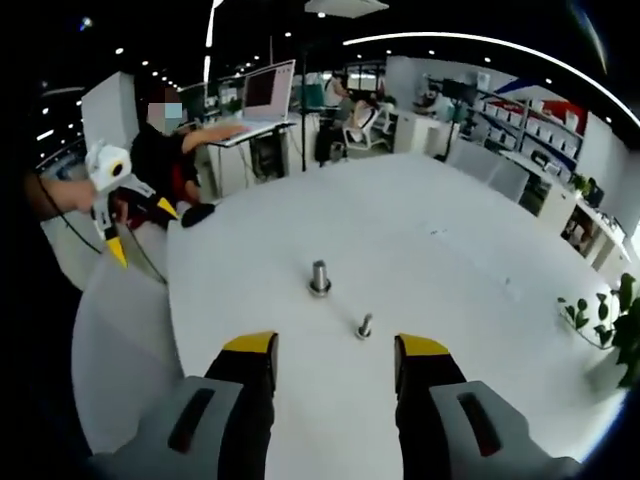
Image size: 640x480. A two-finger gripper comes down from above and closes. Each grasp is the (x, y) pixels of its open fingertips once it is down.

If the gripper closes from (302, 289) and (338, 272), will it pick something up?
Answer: Yes

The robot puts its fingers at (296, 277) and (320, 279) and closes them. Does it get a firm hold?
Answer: No

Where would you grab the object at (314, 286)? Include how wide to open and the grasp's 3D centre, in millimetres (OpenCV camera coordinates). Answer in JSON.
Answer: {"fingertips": [[306, 280], [333, 276]], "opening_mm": 44, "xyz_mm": [-11, 52, 326]}

